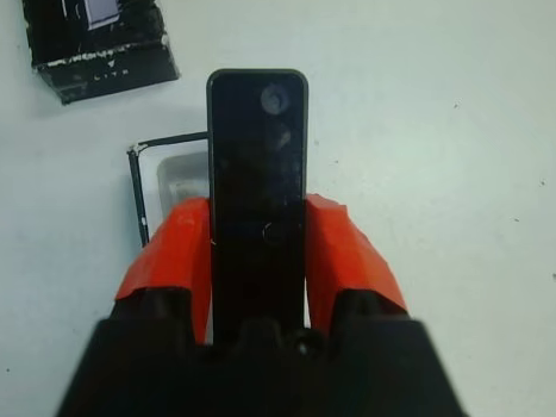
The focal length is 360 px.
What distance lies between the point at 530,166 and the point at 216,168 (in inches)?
6.39

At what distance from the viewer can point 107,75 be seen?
0.155 metres

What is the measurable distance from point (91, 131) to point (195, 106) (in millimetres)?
50

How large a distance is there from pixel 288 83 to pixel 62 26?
106 mm

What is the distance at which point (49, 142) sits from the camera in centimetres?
16.1

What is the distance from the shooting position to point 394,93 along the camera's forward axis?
187mm

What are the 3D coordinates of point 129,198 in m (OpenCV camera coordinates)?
(-0.068, -0.005, 0.158)

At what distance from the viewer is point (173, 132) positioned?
0.168 metres

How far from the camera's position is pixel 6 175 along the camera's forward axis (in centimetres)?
15.5

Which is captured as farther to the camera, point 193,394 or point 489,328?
point 489,328

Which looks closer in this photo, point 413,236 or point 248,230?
point 248,230

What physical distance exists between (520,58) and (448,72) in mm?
42

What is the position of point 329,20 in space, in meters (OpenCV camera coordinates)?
(0.026, -0.096, 0.193)

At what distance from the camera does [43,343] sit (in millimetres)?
140

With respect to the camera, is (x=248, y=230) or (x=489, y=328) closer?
(x=248, y=230)

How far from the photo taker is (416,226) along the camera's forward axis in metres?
0.172

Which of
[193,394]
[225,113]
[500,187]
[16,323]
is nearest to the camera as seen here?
[193,394]

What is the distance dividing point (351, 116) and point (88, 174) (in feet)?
0.421

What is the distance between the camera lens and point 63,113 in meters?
0.165

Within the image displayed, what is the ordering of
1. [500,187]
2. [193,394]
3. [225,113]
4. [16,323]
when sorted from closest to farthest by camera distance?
[193,394], [225,113], [16,323], [500,187]

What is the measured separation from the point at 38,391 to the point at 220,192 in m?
0.117

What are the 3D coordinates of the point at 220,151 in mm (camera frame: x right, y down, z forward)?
(-18, -17, 109)

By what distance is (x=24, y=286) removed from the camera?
14.5 cm
